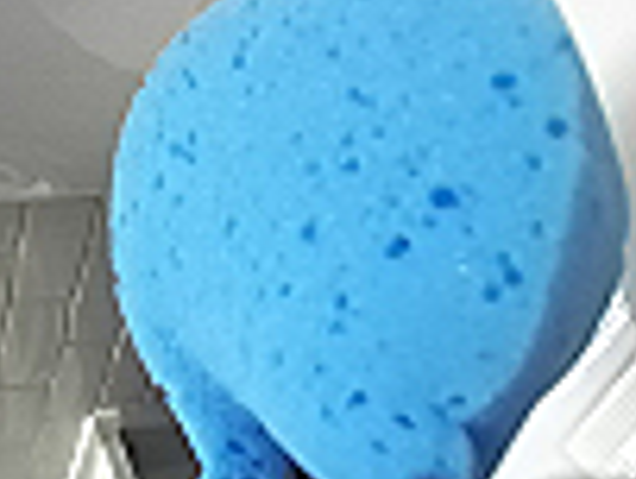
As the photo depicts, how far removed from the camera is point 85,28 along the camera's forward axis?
34.2 cm

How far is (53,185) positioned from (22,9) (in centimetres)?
14.6

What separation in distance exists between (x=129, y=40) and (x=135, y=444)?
2.451ft

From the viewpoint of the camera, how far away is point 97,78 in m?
0.37

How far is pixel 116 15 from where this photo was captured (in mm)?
347

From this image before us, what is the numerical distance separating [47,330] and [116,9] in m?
0.52

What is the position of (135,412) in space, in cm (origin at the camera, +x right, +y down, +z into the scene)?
(-30.5, 29.0, 89.6)

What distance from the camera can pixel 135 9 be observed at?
35.0 centimetres

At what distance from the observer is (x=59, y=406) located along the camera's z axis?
0.82m

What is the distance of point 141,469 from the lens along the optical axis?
3.102 feet

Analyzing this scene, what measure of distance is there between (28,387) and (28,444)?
0.13 m

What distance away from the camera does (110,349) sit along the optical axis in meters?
0.80

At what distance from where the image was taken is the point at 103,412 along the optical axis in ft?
2.86

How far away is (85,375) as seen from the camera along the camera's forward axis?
0.80 m

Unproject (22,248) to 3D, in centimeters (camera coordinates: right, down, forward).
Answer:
(-35.8, 1.2, 62.9)

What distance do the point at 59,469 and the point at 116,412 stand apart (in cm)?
15.2

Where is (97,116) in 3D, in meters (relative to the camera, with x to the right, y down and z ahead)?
(-0.162, -0.090, 0.386)
